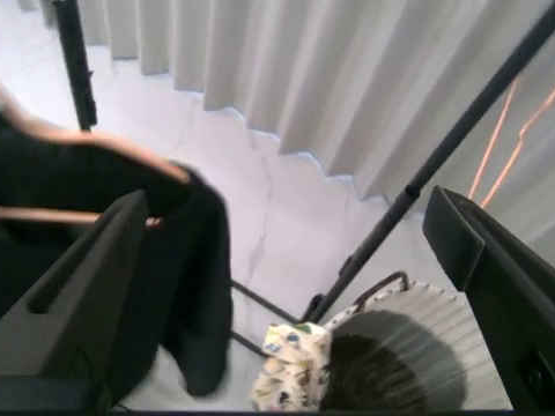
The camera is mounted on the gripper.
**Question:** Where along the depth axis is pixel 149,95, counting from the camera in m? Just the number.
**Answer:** 1.7

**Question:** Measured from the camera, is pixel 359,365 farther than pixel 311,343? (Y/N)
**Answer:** Y.

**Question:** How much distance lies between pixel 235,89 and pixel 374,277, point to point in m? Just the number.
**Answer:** 1.0

